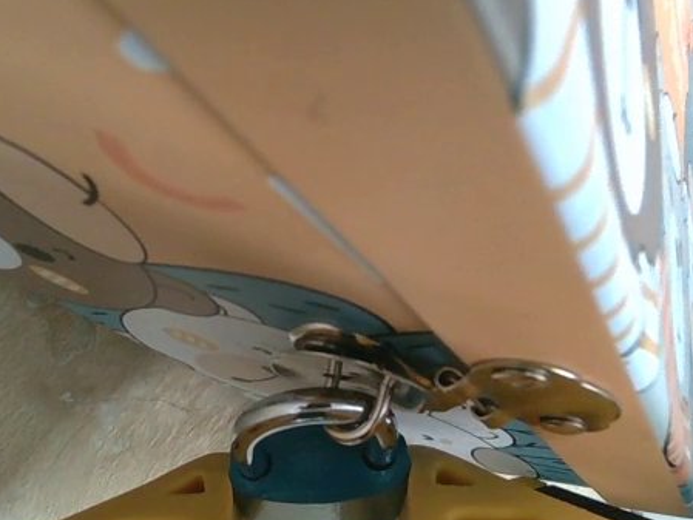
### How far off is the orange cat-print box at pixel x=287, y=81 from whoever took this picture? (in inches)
around 1.4 in

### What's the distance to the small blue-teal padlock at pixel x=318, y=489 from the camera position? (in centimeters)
around 7.5 cm

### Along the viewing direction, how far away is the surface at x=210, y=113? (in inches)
around 1.5 in

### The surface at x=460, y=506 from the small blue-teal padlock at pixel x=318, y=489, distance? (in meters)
around 0.017 m

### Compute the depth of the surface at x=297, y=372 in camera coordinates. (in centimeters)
around 8.6 cm

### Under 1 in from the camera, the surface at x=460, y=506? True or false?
false

